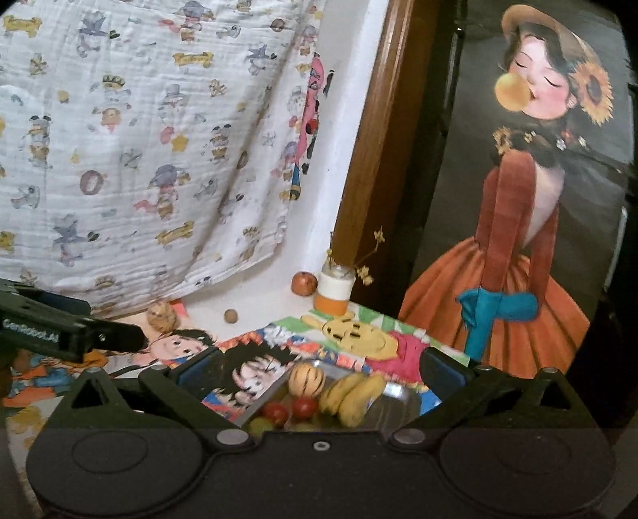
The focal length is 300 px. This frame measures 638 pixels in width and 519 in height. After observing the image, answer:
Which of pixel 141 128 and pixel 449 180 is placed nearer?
pixel 141 128

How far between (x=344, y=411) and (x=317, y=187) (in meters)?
0.579

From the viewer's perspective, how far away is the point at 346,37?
649mm

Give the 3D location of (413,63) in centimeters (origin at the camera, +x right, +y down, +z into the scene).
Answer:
(26.9, -56.8, 70.6)

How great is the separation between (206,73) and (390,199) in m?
0.591

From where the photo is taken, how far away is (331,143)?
0.759 metres

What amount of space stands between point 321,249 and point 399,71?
0.526 m

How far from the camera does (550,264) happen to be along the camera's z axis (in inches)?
25.94

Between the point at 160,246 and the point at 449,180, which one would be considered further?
the point at 449,180

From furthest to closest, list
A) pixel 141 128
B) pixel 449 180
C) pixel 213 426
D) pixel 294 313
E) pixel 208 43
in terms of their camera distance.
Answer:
pixel 449 180 → pixel 294 313 → pixel 208 43 → pixel 141 128 → pixel 213 426

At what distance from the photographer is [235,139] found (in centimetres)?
48.5

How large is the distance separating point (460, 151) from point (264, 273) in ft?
2.136

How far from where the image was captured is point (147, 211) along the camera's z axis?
0.401 m

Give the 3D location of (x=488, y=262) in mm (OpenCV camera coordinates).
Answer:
(479, 2, 763)

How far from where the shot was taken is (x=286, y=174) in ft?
2.056

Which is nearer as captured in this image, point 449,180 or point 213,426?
point 213,426

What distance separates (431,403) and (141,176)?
21.53 inches

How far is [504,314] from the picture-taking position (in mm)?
740

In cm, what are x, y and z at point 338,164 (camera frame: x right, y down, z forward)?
(5.1, -24.8, 76.7)

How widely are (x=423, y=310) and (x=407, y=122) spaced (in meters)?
0.561

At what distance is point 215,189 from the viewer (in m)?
0.490

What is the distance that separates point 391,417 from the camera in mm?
365

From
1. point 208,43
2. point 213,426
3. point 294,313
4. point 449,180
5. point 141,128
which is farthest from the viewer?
point 449,180
